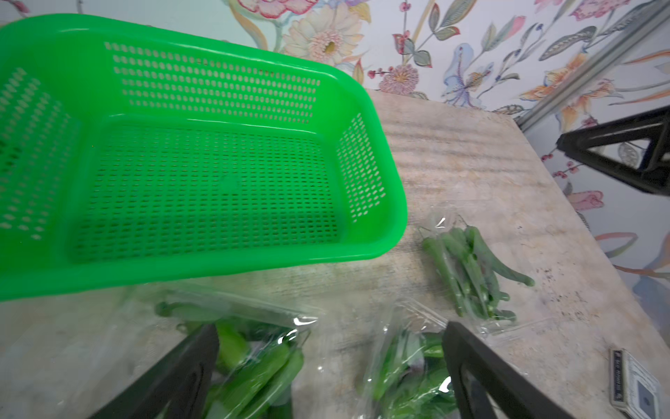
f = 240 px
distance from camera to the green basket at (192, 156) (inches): 12
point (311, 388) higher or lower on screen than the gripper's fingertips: lower
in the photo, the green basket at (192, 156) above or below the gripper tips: above
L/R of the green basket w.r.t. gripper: left
